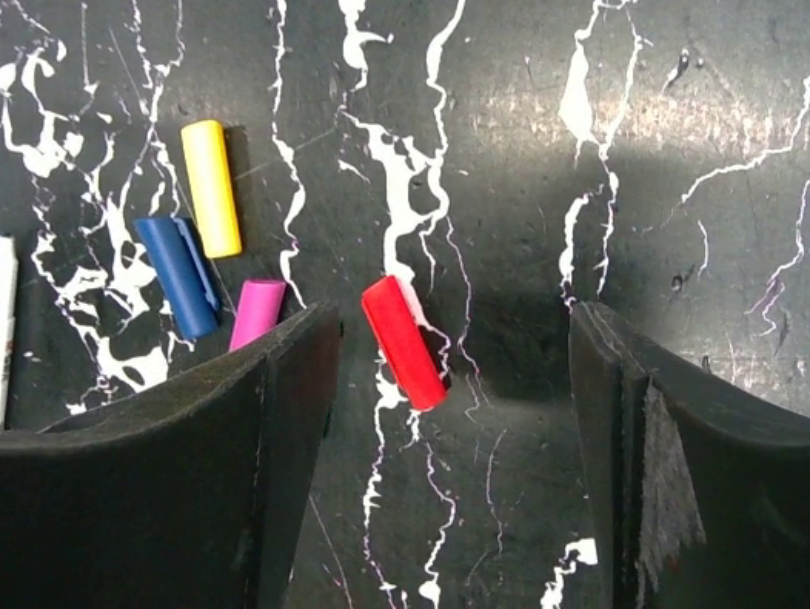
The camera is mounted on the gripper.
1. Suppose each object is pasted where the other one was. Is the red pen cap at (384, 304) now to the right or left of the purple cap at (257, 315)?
left
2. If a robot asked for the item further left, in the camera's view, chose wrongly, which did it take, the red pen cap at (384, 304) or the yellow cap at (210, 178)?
the red pen cap
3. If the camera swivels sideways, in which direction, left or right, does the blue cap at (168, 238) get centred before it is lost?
left
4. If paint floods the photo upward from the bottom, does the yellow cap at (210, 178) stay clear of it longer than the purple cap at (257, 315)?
yes
